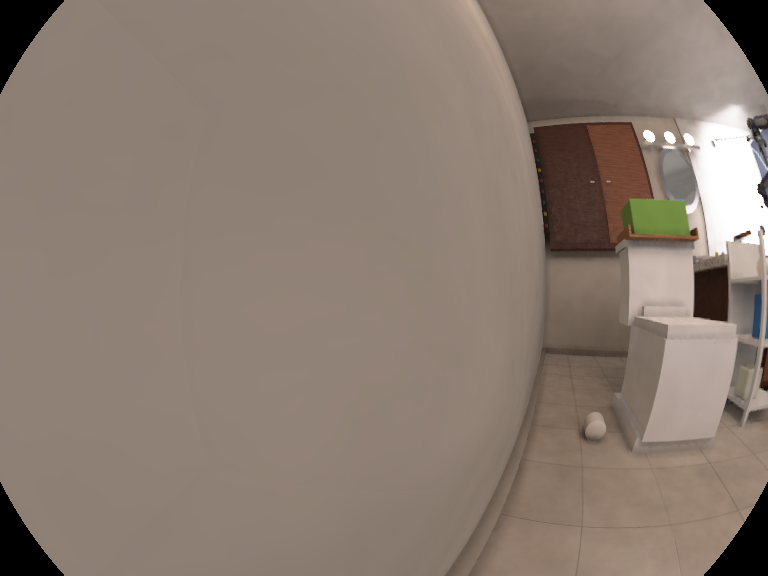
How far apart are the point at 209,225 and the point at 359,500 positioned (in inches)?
4.29

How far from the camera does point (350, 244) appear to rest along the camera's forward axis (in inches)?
3.06

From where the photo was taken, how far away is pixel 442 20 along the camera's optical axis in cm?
17.1

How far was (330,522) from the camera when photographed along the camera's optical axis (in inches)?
2.65

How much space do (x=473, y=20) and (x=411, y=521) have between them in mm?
921

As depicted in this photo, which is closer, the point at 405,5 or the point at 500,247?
the point at 405,5

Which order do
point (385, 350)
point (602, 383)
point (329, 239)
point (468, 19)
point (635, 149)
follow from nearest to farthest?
point (329, 239)
point (385, 350)
point (468, 19)
point (602, 383)
point (635, 149)

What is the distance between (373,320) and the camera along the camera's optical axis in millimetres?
87

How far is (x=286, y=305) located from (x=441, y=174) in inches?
4.49

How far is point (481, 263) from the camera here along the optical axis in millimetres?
193

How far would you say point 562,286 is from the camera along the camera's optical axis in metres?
2.21

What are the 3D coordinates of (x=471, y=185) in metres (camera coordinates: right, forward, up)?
(0.066, 0.178, 0.078)

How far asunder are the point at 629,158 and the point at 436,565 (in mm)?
3184

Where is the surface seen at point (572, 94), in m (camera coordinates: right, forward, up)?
(1.954, 1.636, 2.006)

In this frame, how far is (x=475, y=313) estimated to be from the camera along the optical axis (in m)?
0.18

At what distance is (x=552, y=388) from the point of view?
1330mm

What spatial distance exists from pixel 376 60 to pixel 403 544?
0.910ft

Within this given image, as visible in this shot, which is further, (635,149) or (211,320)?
(635,149)

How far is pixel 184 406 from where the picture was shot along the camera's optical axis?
1.50 inches

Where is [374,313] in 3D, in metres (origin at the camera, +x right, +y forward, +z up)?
(-0.003, 0.088, -0.009)

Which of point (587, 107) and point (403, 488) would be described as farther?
point (587, 107)

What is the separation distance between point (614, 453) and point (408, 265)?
115.7cm

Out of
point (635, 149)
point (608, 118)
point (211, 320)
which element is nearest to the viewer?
point (211, 320)
